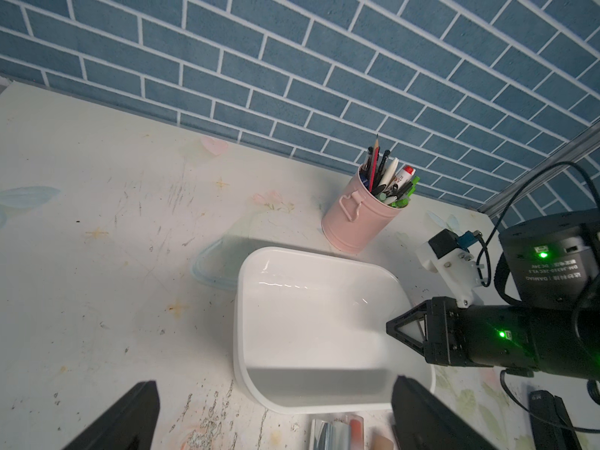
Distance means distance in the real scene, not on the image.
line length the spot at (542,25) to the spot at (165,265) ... 26.8 inches.
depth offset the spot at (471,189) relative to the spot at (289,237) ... 13.5 inches.
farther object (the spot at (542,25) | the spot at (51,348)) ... The spot at (542,25).
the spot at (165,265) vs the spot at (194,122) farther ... The spot at (194,122).
